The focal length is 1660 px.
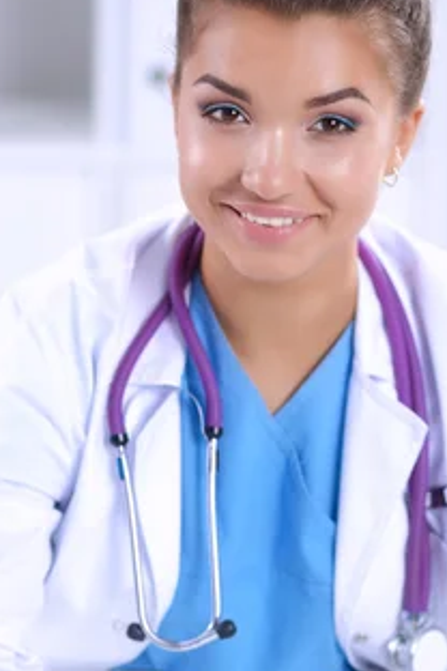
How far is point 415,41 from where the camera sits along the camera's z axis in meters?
1.40

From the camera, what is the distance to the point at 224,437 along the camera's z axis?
1.44 m

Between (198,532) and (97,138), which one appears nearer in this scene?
(198,532)

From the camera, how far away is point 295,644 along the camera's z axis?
1.40 meters

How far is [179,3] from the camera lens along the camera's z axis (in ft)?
4.59

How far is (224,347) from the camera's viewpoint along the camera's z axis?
147 cm

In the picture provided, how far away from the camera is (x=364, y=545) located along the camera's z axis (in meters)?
1.40

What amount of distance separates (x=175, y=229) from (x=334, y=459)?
26 cm

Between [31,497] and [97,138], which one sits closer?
[31,497]

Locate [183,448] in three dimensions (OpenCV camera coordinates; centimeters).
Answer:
(-3, 10, 142)

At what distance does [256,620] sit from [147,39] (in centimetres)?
154

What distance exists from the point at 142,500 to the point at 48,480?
0.28 feet

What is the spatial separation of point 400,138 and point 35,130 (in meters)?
1.58

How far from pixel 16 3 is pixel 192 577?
70.2 inches

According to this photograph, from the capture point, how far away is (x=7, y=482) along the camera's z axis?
1.31 m

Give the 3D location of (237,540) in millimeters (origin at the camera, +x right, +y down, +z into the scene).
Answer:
(12, 176, 1420)

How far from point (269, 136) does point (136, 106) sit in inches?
60.2

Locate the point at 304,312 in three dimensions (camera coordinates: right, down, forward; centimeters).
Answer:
(7, -2, 148)

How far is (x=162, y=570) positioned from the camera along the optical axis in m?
1.38

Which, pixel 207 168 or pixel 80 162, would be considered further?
pixel 80 162

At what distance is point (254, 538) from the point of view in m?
1.42
